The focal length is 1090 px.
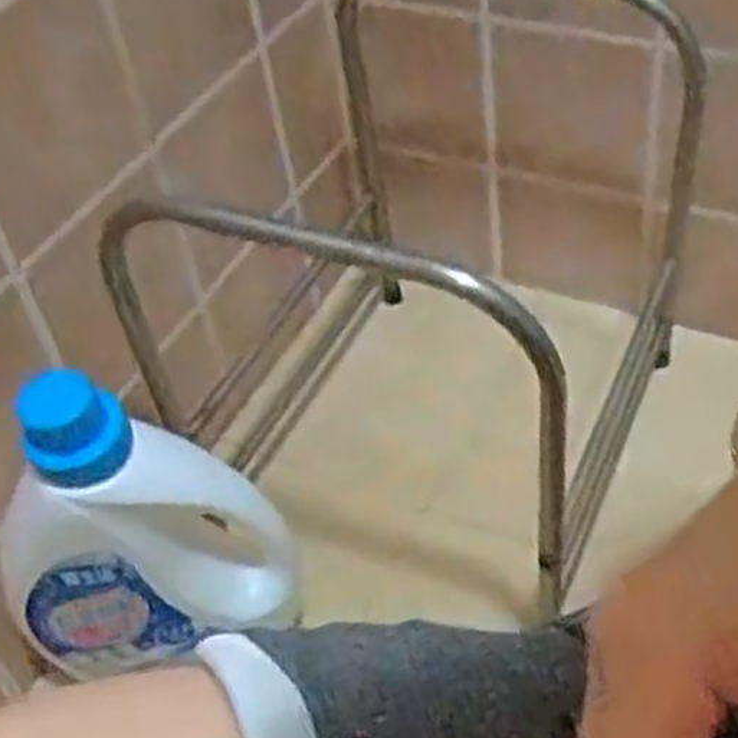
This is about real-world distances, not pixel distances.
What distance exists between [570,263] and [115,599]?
1.751ft

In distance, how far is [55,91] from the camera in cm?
74.9

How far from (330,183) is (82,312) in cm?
32.2

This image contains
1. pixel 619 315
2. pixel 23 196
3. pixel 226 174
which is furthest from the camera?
pixel 619 315

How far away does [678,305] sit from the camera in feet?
3.104

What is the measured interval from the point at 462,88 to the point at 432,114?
37 millimetres

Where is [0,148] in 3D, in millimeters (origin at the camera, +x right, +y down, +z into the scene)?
(-241, -146, 757)

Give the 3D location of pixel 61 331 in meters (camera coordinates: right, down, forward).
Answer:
(-0.205, -0.025, 0.768)

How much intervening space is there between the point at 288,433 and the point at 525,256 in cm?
28.9

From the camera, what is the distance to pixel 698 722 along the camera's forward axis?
216mm

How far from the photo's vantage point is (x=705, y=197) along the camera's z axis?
87.0 centimetres

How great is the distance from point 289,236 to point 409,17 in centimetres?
42.2

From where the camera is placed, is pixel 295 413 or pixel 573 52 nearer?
pixel 573 52

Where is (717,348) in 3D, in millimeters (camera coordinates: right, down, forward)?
(318, -18, 966)

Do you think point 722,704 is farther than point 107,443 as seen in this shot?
No

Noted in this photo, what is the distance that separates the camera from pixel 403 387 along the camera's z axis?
0.962m

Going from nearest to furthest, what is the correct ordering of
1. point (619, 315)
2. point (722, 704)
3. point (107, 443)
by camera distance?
point (722, 704)
point (107, 443)
point (619, 315)

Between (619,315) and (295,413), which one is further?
(619,315)

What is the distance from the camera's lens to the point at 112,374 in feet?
2.639

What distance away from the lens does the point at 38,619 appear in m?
0.727

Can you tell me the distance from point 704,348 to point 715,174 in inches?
7.09

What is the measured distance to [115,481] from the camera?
2.177ft

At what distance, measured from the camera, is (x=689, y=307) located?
954 mm
